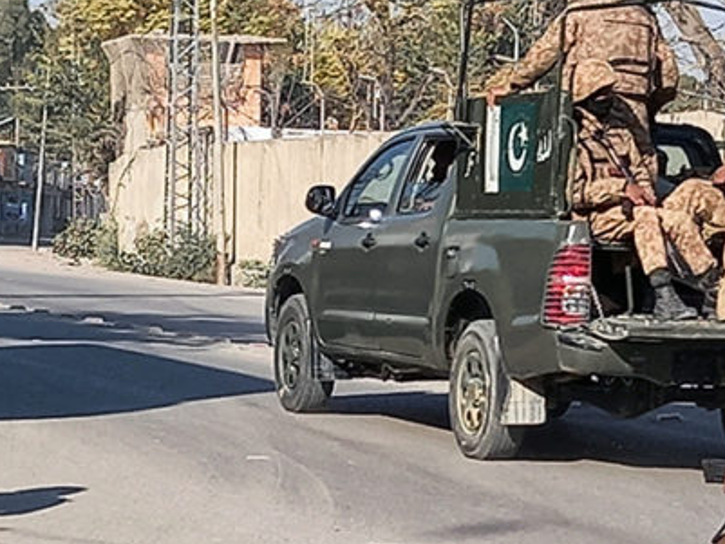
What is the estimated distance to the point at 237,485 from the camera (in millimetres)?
10242

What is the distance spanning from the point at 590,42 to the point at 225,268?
91.3 ft

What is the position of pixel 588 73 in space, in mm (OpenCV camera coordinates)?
(1246, -1097, 10788)

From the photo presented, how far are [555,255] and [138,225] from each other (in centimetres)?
3509

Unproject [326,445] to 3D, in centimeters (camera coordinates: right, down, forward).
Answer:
(-22, 107, 1191)

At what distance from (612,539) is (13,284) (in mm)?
25474

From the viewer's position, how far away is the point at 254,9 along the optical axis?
193 ft

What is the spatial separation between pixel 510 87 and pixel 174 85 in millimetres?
27765

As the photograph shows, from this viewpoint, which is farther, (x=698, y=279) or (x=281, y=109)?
(x=281, y=109)

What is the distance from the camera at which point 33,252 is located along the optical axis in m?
57.1

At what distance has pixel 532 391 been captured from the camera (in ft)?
35.6

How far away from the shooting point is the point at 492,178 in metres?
11.2

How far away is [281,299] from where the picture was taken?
46.6 ft

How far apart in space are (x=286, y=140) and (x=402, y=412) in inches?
888

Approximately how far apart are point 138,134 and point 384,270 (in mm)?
37208

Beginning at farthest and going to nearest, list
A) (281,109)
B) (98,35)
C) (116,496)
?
(98,35) > (281,109) > (116,496)

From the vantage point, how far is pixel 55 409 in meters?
13.5

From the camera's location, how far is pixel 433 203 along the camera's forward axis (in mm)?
12086

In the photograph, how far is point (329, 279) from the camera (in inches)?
518

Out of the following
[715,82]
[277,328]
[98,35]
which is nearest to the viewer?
[277,328]

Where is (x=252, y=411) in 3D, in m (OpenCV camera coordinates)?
(-0.78, 0.98, 13.68)

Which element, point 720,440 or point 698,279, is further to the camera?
point 720,440

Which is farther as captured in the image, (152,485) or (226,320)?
(226,320)
